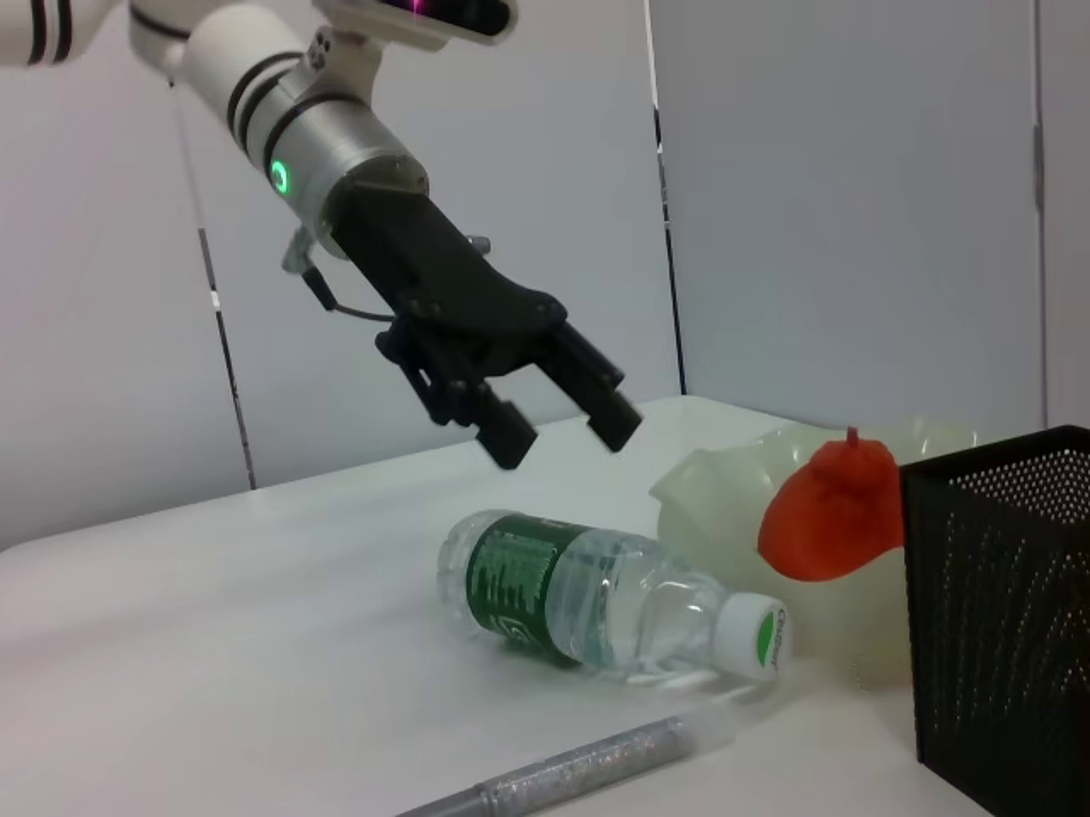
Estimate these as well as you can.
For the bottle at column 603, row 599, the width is 6 cm.
